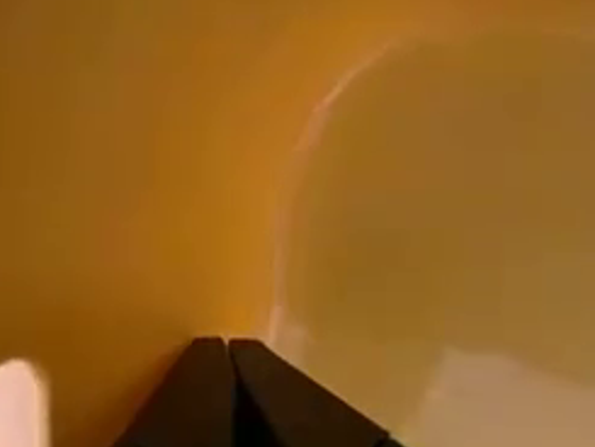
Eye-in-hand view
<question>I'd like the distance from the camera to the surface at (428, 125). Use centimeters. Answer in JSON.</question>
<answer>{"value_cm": 11.6}</answer>
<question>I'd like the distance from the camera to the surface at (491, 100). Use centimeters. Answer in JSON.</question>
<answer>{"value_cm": 11.3}</answer>
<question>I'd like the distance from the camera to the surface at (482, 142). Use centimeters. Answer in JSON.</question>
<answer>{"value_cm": 11.4}</answer>
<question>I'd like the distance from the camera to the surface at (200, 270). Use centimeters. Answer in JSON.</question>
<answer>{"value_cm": 12.8}</answer>
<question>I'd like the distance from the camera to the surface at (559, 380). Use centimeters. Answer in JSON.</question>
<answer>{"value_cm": 12.0}</answer>
